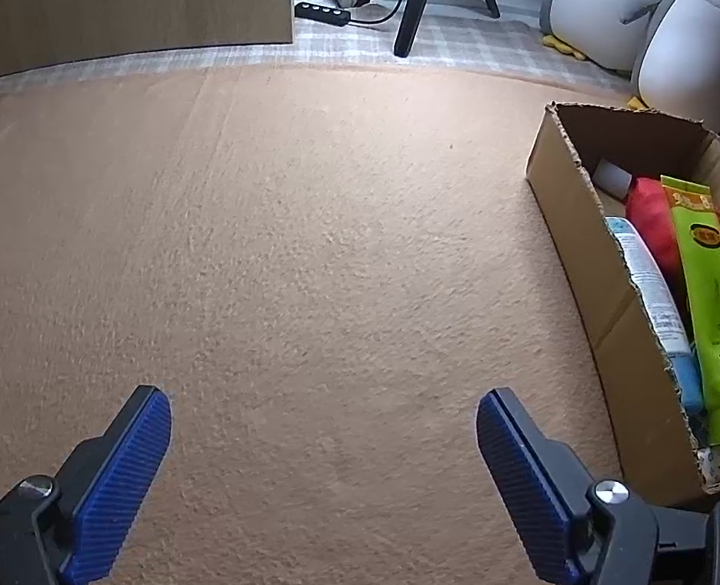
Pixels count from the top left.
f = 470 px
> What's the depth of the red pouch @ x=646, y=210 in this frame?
272 mm
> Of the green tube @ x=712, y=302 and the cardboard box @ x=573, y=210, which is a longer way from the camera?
the cardboard box
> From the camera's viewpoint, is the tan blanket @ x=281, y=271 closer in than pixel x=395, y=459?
no
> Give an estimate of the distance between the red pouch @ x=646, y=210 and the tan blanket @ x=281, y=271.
242 mm
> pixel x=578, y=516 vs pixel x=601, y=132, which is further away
pixel x=601, y=132
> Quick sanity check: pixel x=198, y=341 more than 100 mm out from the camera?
yes
